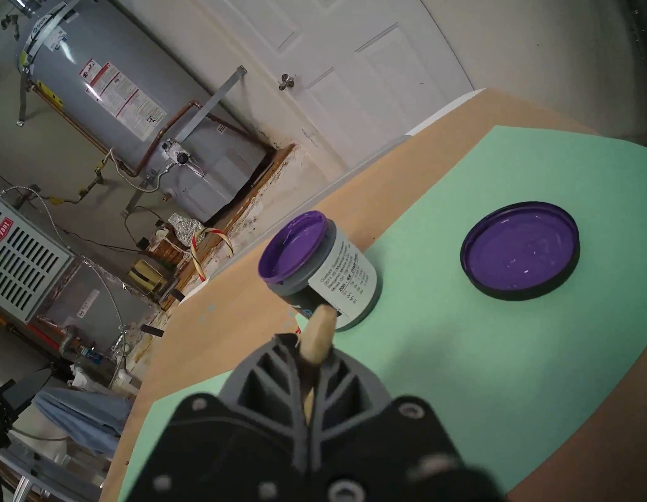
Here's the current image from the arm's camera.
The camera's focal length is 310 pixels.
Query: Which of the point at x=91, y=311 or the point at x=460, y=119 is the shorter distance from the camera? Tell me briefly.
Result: The point at x=460, y=119 sits closer.
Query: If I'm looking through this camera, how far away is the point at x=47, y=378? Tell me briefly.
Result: The depth is 0.312 m.
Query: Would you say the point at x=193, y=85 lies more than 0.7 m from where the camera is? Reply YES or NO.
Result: YES
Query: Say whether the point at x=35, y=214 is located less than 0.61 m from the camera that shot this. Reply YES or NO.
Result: NO
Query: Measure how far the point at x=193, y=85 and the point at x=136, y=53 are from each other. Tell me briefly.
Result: roughly 0.331 m
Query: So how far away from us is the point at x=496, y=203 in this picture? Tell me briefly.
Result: Roughly 0.230 m from the viewpoint.
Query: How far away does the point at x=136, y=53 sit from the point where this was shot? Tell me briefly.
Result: The point at x=136, y=53 sits about 1.325 m away.
